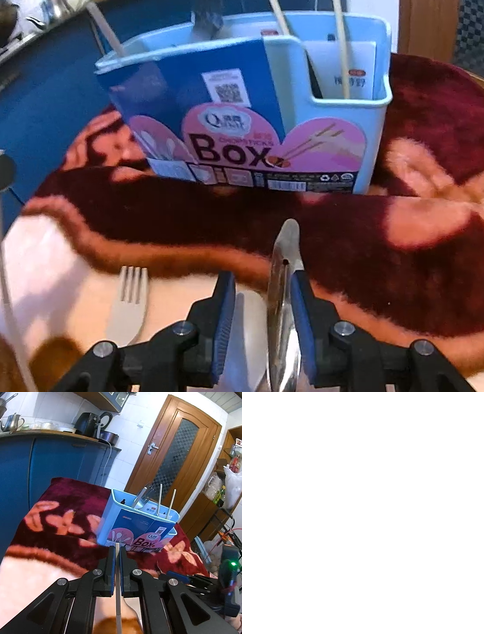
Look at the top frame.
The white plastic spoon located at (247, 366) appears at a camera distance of 11 cm.
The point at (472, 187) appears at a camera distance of 17 cm.
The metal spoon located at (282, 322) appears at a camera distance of 12 cm.
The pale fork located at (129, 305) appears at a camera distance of 15 cm.
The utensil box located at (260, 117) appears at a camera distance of 14 cm.
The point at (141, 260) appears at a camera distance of 17 cm.
